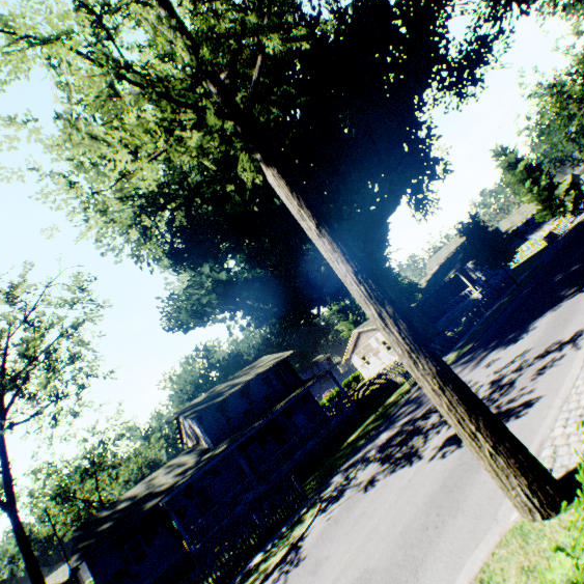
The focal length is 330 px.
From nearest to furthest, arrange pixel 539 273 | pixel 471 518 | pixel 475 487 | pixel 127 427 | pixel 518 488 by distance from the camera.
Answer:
pixel 518 488 < pixel 471 518 < pixel 475 487 < pixel 539 273 < pixel 127 427

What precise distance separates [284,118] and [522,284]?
2426cm

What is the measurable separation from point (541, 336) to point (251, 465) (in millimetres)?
22964

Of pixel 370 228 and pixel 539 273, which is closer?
pixel 370 228

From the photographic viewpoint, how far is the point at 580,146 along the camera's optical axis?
7319cm

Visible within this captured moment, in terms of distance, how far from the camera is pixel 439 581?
6248 mm

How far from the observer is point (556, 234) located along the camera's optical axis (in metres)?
43.2

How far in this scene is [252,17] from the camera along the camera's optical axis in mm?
6253

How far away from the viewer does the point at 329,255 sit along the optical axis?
7.48m

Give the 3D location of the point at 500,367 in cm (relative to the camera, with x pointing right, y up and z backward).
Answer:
(887, -321, -1424)

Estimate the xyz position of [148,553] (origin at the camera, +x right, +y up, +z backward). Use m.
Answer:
(-9.65, -17.57, -22.62)

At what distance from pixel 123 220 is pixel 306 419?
24.5m

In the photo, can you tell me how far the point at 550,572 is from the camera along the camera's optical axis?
2547 millimetres

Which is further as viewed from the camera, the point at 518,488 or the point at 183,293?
the point at 183,293

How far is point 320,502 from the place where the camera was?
583 inches

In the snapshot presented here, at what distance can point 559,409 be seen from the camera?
27.5 feet

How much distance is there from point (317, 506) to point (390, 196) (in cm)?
2450

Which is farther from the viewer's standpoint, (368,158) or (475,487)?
(368,158)

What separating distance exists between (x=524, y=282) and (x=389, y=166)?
51.1 ft

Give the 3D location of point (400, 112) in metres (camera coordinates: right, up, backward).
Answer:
(8.72, 14.41, -26.40)

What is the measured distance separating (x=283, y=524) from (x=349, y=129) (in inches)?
1141

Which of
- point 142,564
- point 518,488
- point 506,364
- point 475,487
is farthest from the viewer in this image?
point 142,564

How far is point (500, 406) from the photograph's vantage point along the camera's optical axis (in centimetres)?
1093
